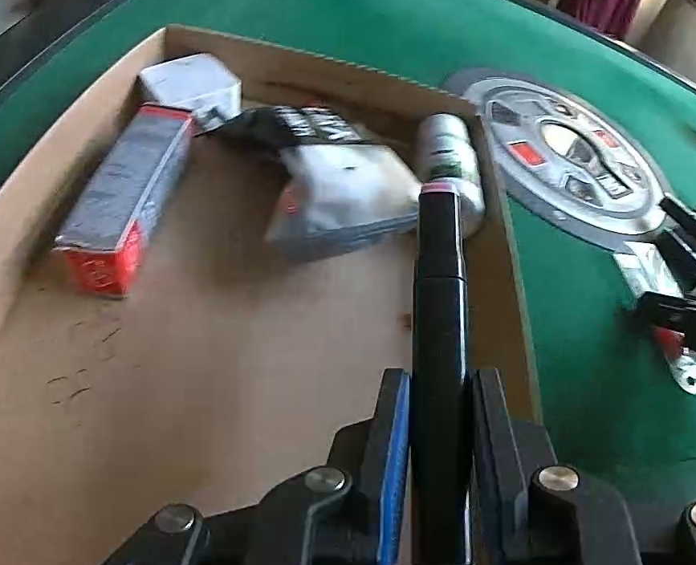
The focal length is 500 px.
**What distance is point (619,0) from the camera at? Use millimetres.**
1028 mm

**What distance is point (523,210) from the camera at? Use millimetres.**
293 mm

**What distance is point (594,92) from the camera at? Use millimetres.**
467 mm

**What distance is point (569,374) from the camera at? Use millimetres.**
221 mm

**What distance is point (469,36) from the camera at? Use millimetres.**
461 mm

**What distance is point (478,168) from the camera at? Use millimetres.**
253 mm

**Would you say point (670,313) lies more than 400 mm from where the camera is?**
nope

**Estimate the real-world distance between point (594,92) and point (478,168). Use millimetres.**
328 mm

